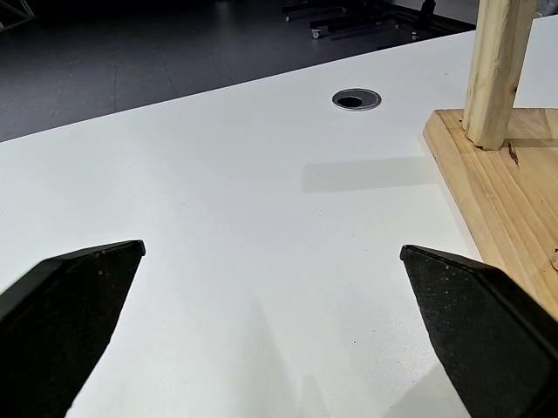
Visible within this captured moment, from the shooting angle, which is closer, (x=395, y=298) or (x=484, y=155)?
(x=395, y=298)

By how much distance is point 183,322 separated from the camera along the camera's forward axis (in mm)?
163

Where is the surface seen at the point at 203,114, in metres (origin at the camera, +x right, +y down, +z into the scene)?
(-0.095, -0.143, 0.334)

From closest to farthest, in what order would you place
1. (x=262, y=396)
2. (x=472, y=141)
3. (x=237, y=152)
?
(x=262, y=396)
(x=472, y=141)
(x=237, y=152)

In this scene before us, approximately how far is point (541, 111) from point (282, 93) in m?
0.275

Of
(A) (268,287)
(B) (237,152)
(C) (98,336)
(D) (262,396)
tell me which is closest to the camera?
(C) (98,336)

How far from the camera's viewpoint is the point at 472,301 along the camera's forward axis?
0.206 ft

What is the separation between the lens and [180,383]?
14.2 cm

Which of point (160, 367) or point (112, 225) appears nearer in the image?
point (160, 367)

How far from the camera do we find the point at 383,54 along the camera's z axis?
415 millimetres

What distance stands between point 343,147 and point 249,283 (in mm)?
172

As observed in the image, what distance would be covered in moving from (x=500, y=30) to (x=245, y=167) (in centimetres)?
20.8

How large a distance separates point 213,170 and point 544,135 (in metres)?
0.291

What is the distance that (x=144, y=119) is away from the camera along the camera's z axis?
334 millimetres

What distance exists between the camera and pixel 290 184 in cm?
23.8

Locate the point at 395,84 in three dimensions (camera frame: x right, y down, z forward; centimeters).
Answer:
(15.1, -18.6, 34.5)

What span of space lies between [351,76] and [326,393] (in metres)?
0.389

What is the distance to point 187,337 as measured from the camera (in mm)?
157

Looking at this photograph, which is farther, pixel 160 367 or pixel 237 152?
pixel 237 152

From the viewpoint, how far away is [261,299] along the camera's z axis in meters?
0.168

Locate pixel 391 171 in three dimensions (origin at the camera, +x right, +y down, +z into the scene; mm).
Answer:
(101, -51, 239)

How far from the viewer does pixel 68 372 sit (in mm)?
61

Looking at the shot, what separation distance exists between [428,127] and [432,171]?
2.21 inches
